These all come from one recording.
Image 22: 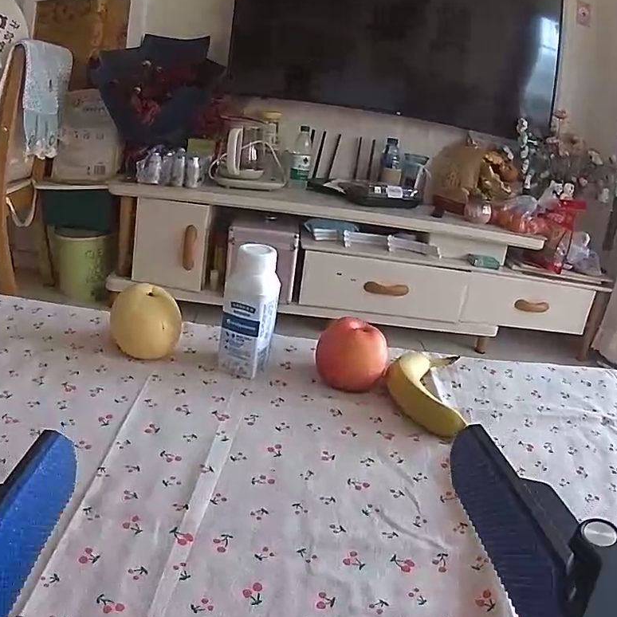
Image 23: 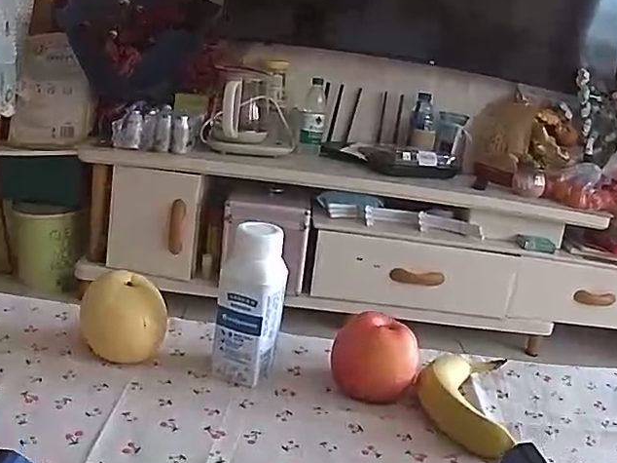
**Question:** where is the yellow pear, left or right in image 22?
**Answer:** left

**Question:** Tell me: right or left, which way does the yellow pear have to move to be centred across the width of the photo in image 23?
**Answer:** right

